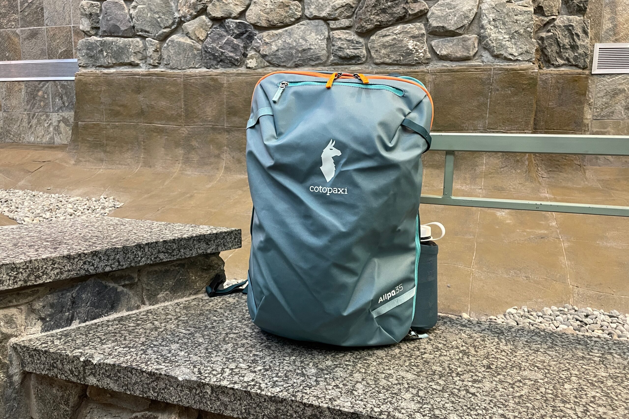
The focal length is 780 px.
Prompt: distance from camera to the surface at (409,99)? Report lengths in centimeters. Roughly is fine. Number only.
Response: 156

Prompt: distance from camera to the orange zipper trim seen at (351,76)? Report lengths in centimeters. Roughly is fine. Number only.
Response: 160

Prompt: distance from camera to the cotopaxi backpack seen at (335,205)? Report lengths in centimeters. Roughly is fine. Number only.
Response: 147

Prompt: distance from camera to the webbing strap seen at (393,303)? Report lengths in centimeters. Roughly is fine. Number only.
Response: 155

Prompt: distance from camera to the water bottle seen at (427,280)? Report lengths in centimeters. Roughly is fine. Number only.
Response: 166

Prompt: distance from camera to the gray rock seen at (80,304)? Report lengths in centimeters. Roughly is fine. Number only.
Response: 176

